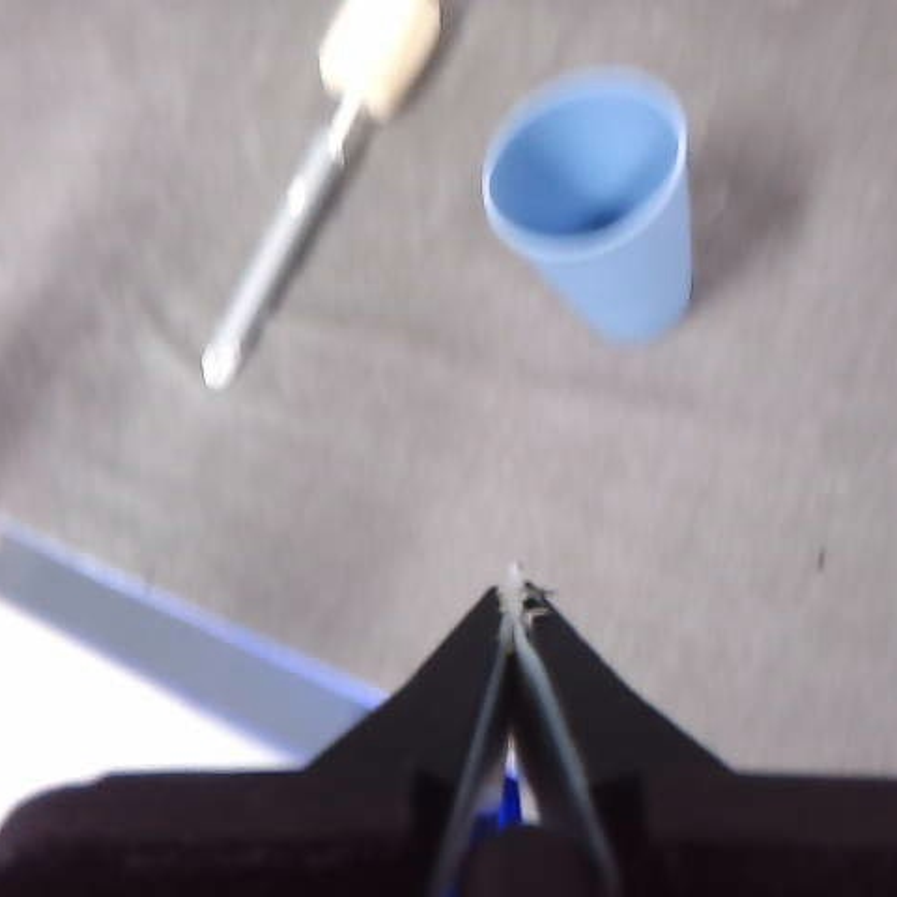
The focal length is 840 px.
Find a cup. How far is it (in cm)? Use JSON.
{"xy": [583, 176], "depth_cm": 38.7}
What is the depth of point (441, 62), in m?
0.525
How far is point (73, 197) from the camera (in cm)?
59.4
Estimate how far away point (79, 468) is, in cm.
50.7
